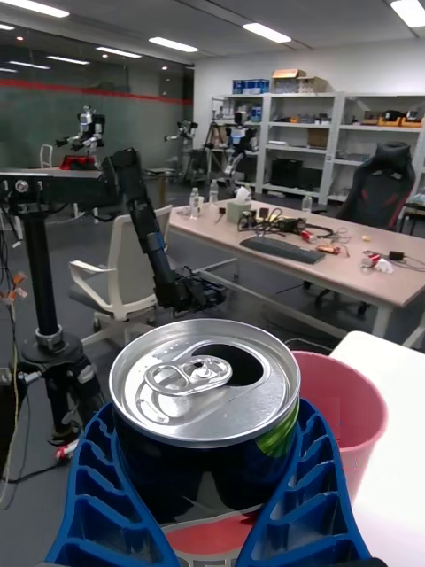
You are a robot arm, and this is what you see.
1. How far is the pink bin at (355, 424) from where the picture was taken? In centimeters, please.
It's roughly 44cm from the lens.
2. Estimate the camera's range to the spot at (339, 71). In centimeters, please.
Approximately 620cm.
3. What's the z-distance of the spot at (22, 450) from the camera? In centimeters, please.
The depth is 154cm.
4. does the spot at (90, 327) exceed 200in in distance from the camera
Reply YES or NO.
NO
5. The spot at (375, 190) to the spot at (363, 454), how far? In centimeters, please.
Close to 292cm.
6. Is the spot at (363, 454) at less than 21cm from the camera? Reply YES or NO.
NO
